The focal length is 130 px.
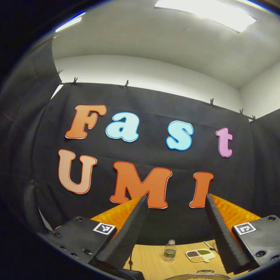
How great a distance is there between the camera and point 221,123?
0.923 m

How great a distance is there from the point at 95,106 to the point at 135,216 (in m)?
0.919

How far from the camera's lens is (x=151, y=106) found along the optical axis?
90.9 centimetres

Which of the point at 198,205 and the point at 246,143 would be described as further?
the point at 246,143

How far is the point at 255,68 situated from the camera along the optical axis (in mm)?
1067

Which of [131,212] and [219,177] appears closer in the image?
[131,212]

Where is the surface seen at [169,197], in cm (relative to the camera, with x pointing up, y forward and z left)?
(-38.8, 63.7, -15.6)

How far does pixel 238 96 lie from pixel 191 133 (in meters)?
2.204

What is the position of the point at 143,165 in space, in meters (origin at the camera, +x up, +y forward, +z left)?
(-0.167, 0.717, -0.013)

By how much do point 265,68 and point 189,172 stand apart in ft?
8.075

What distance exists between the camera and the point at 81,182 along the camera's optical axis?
2.130 ft

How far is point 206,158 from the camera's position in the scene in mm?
766

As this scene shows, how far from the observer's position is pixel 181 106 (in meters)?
0.945

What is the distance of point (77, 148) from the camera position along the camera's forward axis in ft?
2.427

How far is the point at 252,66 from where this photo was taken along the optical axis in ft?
3.539

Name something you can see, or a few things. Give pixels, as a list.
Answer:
- wooden table [156,262]

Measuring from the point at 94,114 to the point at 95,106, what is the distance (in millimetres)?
80

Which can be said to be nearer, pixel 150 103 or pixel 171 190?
pixel 171 190
